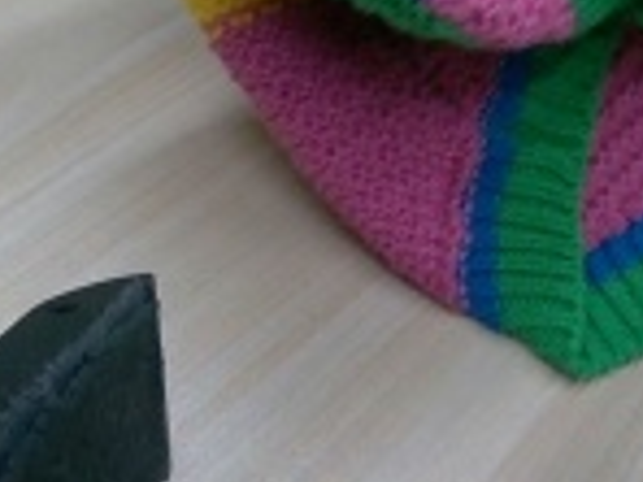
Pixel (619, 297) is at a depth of 178 mm.
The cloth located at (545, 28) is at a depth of 145 mm.
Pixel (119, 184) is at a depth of 195 mm.
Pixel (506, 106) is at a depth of 178 mm.
